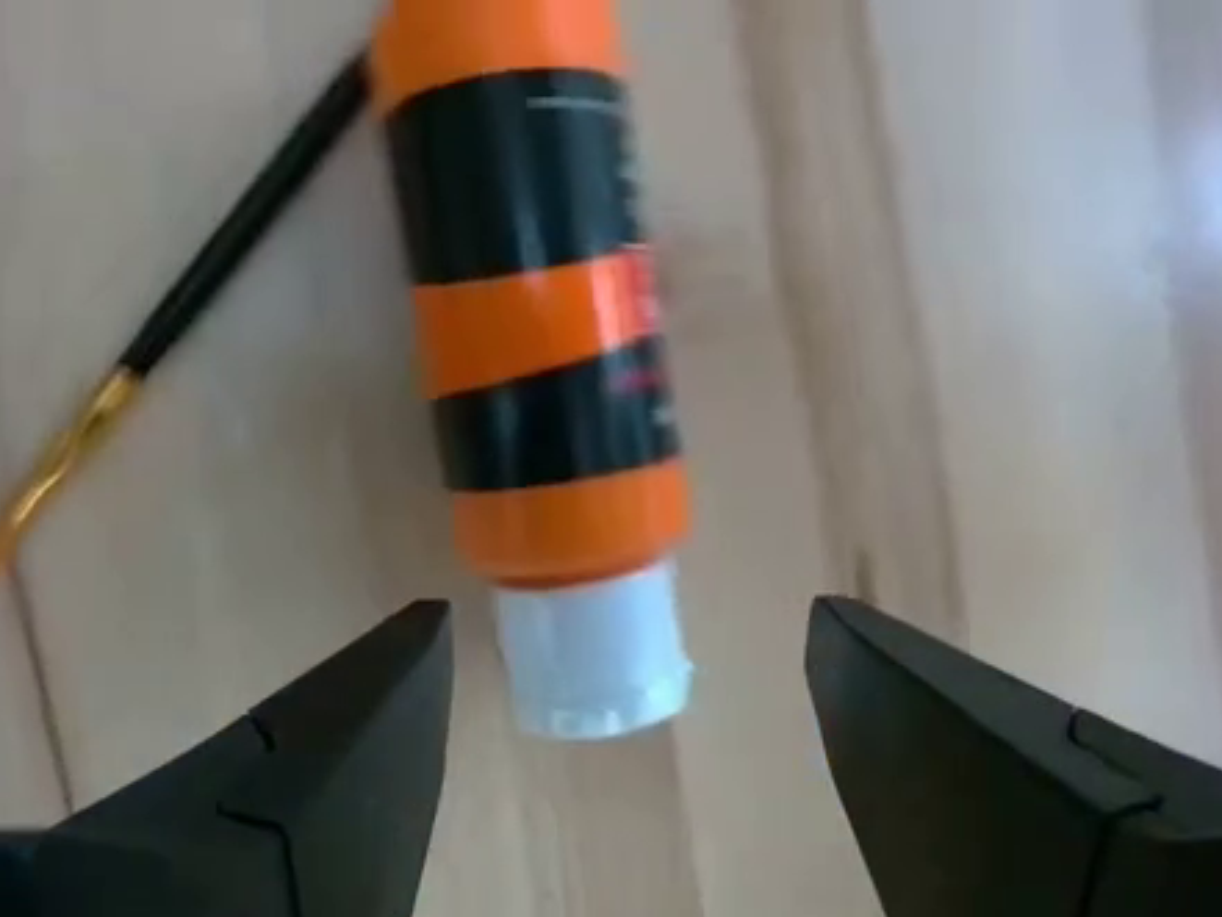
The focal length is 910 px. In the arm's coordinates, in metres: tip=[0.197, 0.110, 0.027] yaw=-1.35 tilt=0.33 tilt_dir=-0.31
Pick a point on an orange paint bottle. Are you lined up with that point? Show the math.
Orange paint bottle: pixel (500, 92)
Spot straight below the gripper: (625, 619)
Gap right in the picture ≈ -0.018 m
Gap up in the picture ≈ 0.067 m
Picture right, in the arm's axes = (cos(yaw), sin(yaw)) = (cos(-1.35), sin(-1.35)) = (0.219, -0.976)
Picture up, in the arm's axes = (-sin(yaw), cos(yaw)) = (0.976, 0.219)
Move = gap right × picture right + gap up × picture up = -0.018 × (0.219, -0.976) + 0.067 × (0.976, 0.219) = (0.061, 0.032) m
New position = tip + move = (0.197, 0.110) + (0.061, 0.032) = (0.258, 0.142) m
Distance to move = √(0.061² + 0.032²) = 0.069 m
Lined up (within 0.02 m)? 0.069 ≥ 0.02, so no
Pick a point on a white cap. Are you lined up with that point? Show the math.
White cap: pixel (586, 635)
Spot straight below the gripper: (625, 619)
Gap right in the picture ≈ -0.006 m
Gap up in the picture ≈ -0.003 m
Picture right, in the arm's axes = (cos(yaw), sin(yaw)) = (cos(-1.35), sin(-1.35)) = (0.219, -0.976)
Picture up, in the arm's axes = (-sin(yaw), cos(yaw)) = (0.976, 0.219)
Move = gap right × picture right + gap up × picture up = -0.006 × (0.219, -0.976) + (-0.003) × (0.976, 0.219) = (-0.004, 0.005) m
New position = tip + move = (0.197, 0.110) + (-0.004, 0.005) = (0.193, 0.115) m
Distance to move = √((-0.004)² + 0.005²) = 0.006 m
Lined up (within 0.02 m)? 0.006 < 0.02, so yes
